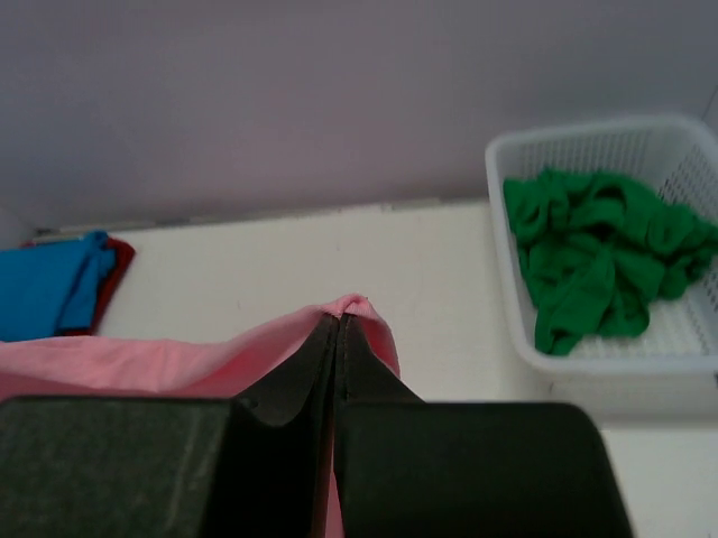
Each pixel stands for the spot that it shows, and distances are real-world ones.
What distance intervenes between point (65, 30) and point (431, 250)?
21.91 inches

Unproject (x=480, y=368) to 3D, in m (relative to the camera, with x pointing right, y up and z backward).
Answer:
(0.145, -0.111, -0.525)

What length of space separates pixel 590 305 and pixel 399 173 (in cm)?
33.4

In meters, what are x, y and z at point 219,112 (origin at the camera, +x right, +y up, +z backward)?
(-0.200, 0.234, -0.626)

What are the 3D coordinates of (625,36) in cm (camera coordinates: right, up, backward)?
(29.9, 26.9, -48.8)

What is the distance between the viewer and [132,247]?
0.798 metres

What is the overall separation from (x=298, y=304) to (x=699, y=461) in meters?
0.492

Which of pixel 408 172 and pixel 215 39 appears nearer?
pixel 215 39

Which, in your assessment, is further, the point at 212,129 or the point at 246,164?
the point at 246,164

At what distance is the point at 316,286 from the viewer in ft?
2.138

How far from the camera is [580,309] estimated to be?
50.4 centimetres

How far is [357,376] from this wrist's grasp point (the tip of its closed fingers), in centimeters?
5.9

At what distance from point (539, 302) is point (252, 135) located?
46.4 centimetres

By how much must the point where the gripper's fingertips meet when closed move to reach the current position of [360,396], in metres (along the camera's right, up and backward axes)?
(0.007, -0.006, 0.069)

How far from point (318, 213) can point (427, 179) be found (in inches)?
7.58

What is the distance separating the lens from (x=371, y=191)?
2.364 feet

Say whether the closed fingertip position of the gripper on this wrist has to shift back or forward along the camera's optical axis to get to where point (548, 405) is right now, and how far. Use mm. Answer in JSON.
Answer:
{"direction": "back", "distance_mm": 116}

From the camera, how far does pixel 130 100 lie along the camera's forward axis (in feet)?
2.047

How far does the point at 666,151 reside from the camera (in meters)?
0.569

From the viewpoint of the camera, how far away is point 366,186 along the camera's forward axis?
71.5 centimetres

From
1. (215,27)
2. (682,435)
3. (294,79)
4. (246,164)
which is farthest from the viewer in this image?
(246,164)

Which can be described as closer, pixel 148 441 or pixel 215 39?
pixel 148 441

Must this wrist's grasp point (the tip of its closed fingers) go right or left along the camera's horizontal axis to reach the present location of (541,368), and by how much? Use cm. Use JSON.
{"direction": "right", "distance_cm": 17.5}

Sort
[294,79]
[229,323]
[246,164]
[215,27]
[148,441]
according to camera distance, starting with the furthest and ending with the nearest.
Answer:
[246,164] → [229,323] → [294,79] → [215,27] → [148,441]

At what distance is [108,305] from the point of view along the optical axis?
72.4cm

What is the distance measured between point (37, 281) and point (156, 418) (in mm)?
834

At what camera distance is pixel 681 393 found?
0.460 m
